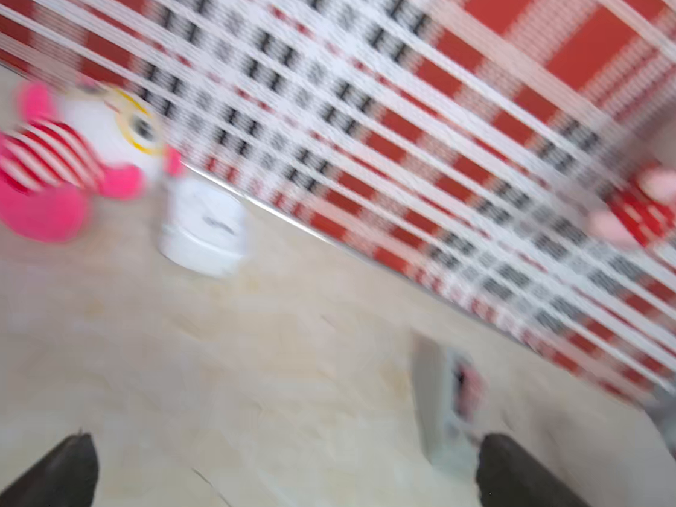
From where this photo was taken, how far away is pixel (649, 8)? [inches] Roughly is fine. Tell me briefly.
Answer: Roughly 17 in from the viewpoint.
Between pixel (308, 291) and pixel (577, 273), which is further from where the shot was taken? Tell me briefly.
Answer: Probably pixel (577, 273).
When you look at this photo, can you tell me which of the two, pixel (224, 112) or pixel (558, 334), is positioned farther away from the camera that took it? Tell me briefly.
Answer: I think pixel (558, 334).
